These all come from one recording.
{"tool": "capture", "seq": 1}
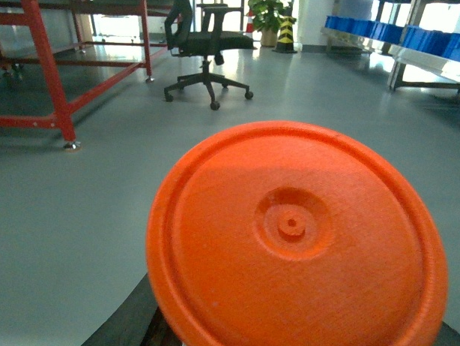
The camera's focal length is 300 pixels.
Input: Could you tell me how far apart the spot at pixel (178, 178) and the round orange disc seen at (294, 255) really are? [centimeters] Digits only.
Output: 3.0
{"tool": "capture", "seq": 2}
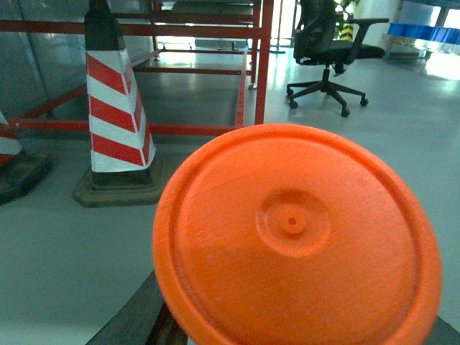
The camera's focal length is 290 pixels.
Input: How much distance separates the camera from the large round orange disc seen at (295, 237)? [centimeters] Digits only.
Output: 6.9
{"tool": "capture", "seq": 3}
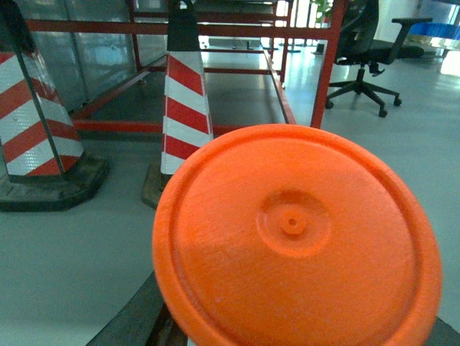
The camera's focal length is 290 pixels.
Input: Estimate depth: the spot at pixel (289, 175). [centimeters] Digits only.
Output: 6.5
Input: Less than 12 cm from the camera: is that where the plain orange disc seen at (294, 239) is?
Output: Yes.
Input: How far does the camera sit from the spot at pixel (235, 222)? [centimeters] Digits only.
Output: 6.6
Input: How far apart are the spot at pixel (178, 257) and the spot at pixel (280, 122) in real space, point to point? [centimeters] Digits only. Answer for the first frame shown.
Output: 3.8
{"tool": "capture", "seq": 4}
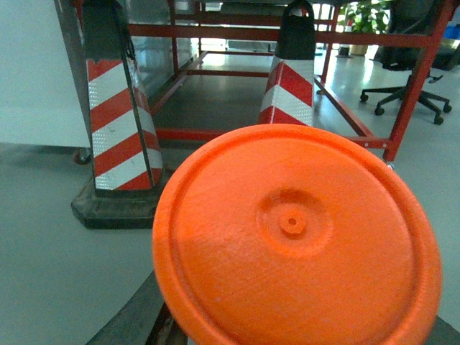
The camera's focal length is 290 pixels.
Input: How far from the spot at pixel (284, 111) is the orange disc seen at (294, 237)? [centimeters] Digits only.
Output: 86.9
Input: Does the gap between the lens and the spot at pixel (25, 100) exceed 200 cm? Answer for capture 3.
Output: No.
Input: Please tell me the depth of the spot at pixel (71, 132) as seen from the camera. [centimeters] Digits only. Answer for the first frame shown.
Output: 143.6
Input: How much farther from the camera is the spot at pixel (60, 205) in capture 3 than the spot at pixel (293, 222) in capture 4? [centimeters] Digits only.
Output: 94.4
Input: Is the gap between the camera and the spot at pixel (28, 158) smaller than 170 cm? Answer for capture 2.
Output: Yes.
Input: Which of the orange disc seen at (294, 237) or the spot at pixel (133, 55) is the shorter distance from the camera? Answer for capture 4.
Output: orange disc seen at (294, 237)
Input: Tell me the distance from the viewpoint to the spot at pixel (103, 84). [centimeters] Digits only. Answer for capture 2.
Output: 95.8
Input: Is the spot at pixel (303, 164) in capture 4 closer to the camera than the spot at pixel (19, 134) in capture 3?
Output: Yes.
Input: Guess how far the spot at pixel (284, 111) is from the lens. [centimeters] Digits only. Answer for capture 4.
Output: 89.3
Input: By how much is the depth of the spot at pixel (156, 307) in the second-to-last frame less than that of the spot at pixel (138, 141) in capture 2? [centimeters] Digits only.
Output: 97.9
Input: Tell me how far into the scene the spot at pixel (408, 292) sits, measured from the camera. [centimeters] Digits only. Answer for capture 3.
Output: 6.3
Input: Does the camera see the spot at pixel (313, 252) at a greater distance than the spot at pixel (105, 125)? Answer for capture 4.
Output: No.
